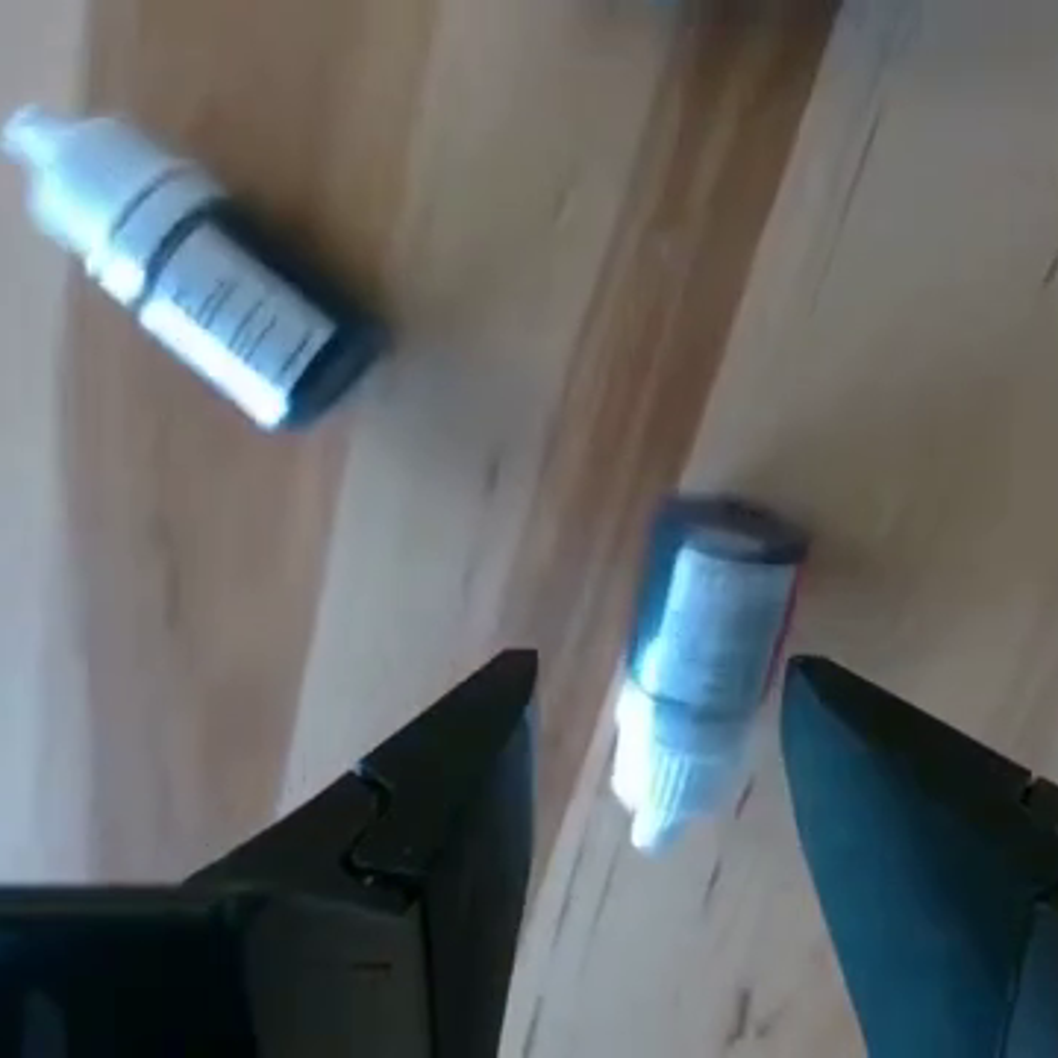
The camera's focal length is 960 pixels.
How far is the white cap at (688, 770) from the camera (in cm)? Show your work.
Actual span ≈ 1.7 cm
Edge pixels: (612, 762), (738, 776)
Apparent span = √((738 − 612)² + (776 − 762)²) = 127 px
Distance = focal length × actual span ÷ apparent span = 960 × 1.7 ÷ 127 = 12.9 cm
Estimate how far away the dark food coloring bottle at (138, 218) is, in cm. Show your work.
Actual span ≈ 4.9 cm
Edge pixels: (19, 113), (341, 396)
Apparent span = √((341 − 19)² + (396 − 113)²) = 429 px
Distance = focal length × actual span ÷ apparent span = 960 × 4.9 ÷ 429 = 11.0 cm
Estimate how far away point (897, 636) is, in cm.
12.5
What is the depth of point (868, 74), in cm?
10.5
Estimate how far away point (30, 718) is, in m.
0.158
